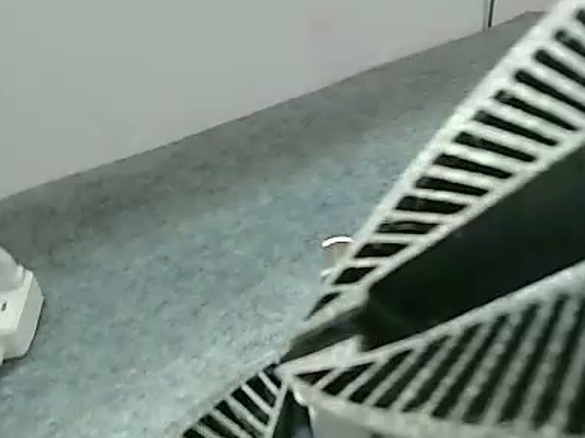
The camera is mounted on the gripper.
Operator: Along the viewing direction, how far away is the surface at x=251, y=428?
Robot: 10.2 cm
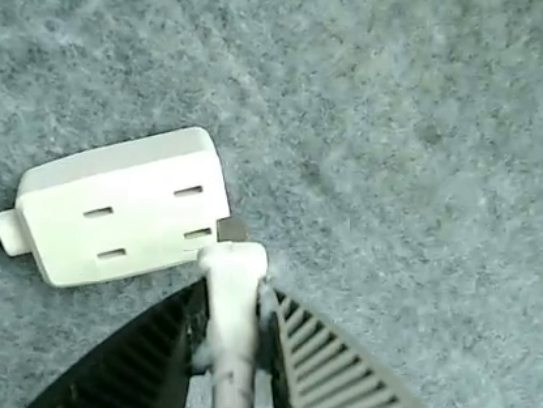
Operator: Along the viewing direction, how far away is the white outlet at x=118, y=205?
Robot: 14.0 cm
